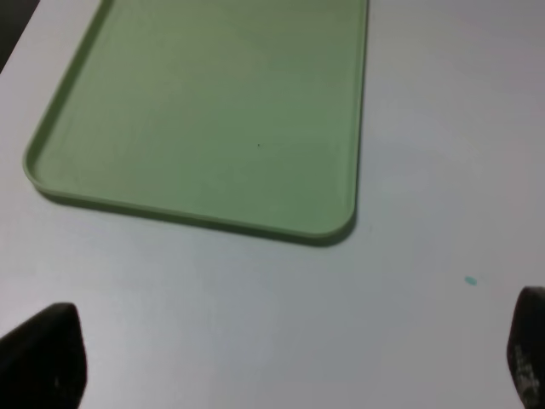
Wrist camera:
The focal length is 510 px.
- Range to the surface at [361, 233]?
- Its depth is about 16.2 in.
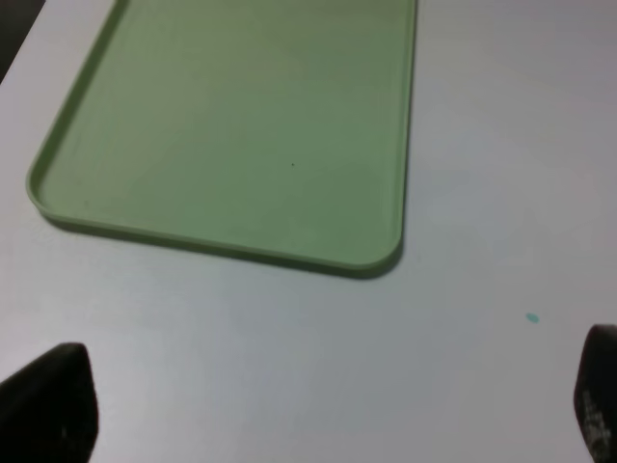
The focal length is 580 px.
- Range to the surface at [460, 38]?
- Its depth is about 21.9 in.
